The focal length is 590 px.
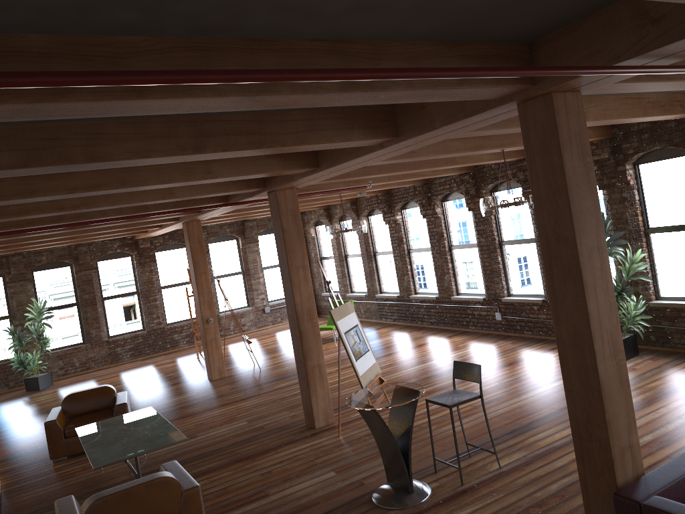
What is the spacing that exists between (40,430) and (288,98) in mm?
9277

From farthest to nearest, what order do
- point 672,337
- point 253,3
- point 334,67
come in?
point 672,337 → point 334,67 → point 253,3

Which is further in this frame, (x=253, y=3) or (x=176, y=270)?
(x=176, y=270)

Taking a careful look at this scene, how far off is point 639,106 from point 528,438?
3.80 meters

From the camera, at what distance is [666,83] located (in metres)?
4.40

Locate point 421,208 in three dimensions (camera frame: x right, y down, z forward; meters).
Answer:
(1.70, -0.45, 12.71)

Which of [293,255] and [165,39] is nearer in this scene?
[165,39]

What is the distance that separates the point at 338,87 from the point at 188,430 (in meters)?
6.88

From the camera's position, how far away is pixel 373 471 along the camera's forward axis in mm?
5957

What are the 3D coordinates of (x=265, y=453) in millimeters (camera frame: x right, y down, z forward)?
(-910, 2634, 6976)

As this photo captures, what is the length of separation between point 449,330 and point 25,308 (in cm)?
997

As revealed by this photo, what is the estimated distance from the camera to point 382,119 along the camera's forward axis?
4851 mm

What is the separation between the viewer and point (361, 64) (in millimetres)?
3025

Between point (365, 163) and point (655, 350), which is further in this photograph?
point (655, 350)

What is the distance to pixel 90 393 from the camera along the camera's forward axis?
28.6ft

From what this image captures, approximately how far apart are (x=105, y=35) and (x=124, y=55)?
106 millimetres

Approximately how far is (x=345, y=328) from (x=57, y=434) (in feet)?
14.2

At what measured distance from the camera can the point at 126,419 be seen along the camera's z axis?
24.2 feet

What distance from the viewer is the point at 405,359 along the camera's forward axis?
10467mm

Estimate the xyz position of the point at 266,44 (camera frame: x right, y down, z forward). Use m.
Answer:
(-0.35, -0.86, 2.77)

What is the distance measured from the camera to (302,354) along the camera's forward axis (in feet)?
24.7

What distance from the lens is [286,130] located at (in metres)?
4.42

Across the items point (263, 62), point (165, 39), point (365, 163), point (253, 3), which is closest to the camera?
point (253, 3)
